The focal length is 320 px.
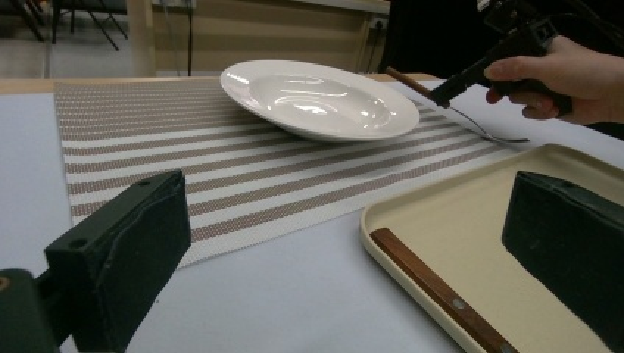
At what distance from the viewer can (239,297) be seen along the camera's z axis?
0.162 meters

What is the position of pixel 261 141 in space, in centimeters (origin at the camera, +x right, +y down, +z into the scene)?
(-4.8, -3.3, 30.0)

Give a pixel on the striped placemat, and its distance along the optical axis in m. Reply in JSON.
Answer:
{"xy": [221, 169], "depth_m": 0.250}

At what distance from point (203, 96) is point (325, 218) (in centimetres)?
23.1

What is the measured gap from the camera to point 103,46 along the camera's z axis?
2.610 m

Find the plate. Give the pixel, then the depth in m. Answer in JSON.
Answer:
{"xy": [320, 100], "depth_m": 0.398}

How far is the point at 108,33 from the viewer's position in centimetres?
292.5

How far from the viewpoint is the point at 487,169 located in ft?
1.046

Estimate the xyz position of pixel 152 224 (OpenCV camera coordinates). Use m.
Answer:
(-0.037, 0.011, 0.073)

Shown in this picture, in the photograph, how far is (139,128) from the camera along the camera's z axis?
10.99 inches

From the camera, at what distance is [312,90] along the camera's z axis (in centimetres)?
40.7

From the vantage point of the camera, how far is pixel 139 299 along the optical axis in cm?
6.9

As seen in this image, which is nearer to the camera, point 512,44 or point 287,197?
point 287,197

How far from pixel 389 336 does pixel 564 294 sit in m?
0.099

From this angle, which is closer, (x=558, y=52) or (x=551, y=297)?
(x=551, y=297)

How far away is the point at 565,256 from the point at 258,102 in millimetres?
299

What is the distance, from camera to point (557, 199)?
76mm

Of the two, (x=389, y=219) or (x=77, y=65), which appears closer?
(x=389, y=219)

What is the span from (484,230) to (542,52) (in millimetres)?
232
